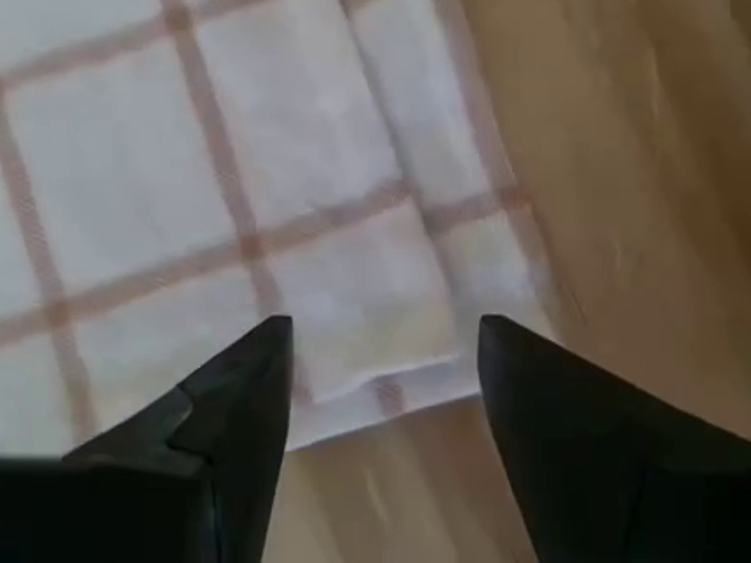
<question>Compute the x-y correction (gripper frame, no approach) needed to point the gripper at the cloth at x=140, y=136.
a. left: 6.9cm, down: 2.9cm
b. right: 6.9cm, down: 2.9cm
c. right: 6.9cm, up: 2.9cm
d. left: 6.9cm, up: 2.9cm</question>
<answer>d</answer>
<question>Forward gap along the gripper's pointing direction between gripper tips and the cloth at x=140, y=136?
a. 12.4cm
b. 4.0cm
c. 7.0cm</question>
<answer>c</answer>
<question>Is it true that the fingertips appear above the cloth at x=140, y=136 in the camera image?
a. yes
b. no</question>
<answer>b</answer>
